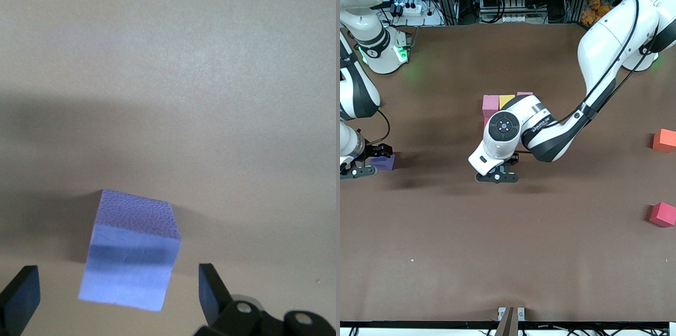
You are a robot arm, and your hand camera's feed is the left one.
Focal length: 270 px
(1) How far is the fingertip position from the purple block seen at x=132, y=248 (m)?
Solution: approx. 0.016 m
